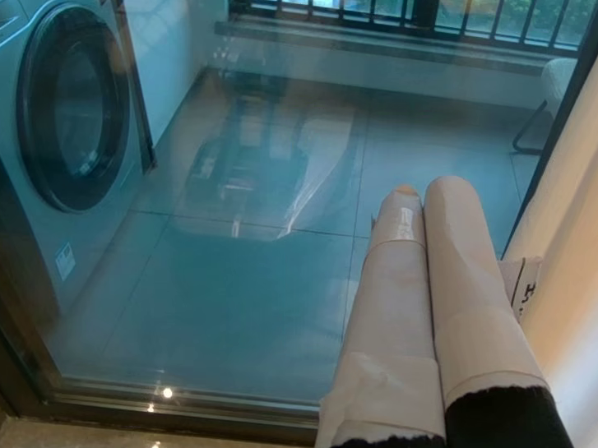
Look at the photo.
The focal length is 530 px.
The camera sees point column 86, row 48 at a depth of 27.0 inches.
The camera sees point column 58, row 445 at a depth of 45.3 inches.
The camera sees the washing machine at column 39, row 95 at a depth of 29.5 inches.
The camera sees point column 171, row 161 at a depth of 30.5 inches.
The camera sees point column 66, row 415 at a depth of 48.5 inches.
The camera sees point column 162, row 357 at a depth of 44.6 inches.
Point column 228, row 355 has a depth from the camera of 42.3 inches.
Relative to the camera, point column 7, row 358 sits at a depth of 44.4 inches.
